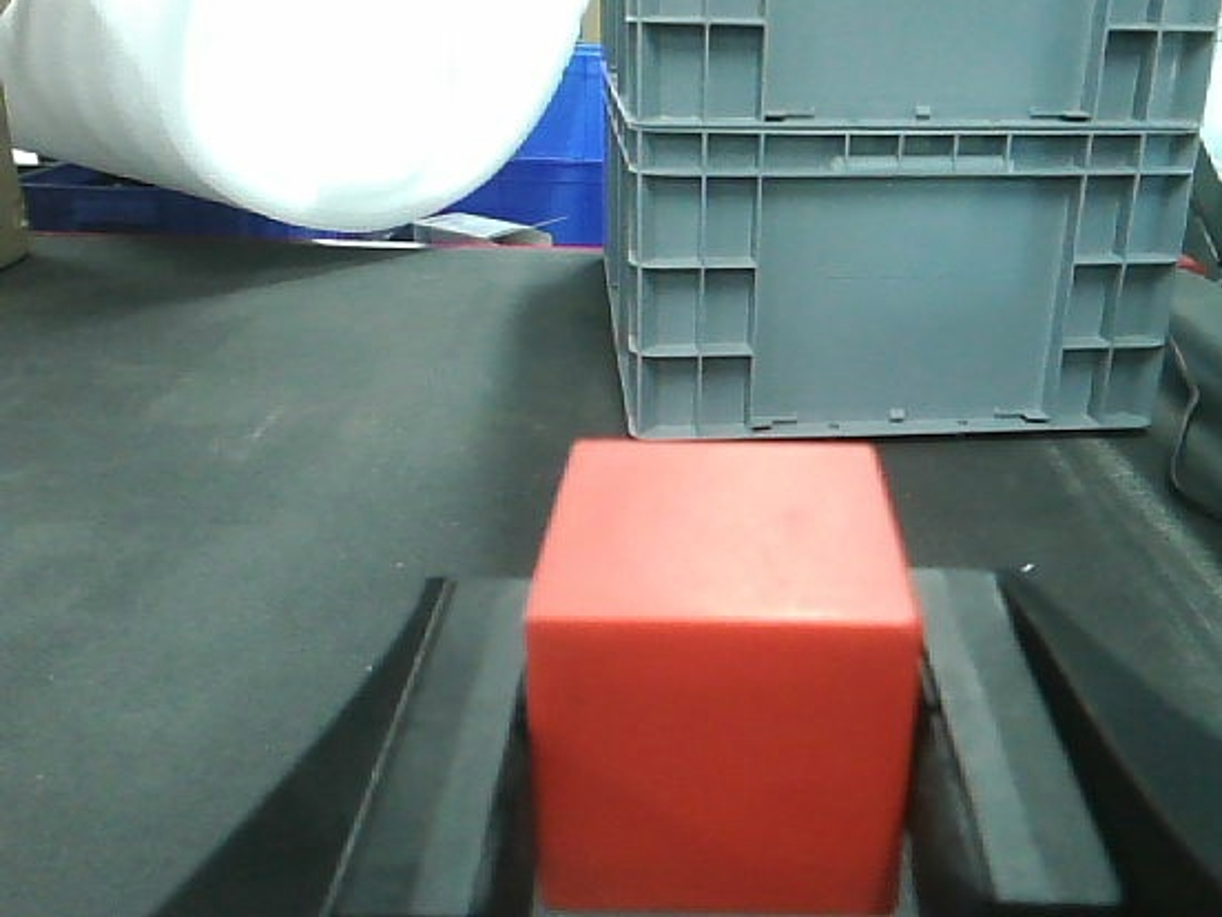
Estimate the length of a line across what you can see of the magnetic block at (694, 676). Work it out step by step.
Actual size ≈ 3.1 cm
Endpoints: (527, 674), (919, 679)
Apparent size = √((919 - 527)² + (679 - 674)²) = 392 px
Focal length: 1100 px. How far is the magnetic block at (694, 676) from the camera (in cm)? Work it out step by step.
Distance = focal length × actual size / apparent size = 1100 × 3.1 / 392 = 8.7 cm
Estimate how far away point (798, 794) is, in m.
0.09
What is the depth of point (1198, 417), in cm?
86.9
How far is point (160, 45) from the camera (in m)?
1.03
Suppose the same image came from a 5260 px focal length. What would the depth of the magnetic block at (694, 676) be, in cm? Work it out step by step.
Distance = focal length × actual size / apparent size = 5260 × 3.1 / 392 = 41.6 cm
